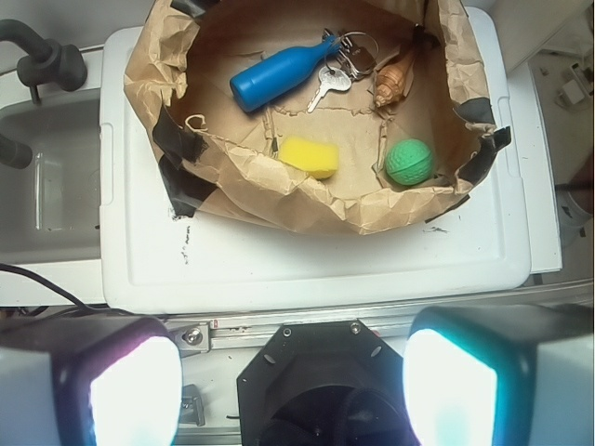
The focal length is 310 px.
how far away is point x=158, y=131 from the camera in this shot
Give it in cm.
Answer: The camera is 21 cm from point x=158, y=131.
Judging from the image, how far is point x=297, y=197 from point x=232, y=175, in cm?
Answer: It comes to 4 cm.
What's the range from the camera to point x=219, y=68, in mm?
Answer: Somewhere near 333 mm.
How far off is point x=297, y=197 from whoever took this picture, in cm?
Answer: Its depth is about 20 cm.
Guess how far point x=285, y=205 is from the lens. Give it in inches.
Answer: About 8 in from the camera.
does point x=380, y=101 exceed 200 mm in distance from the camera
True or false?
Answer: True
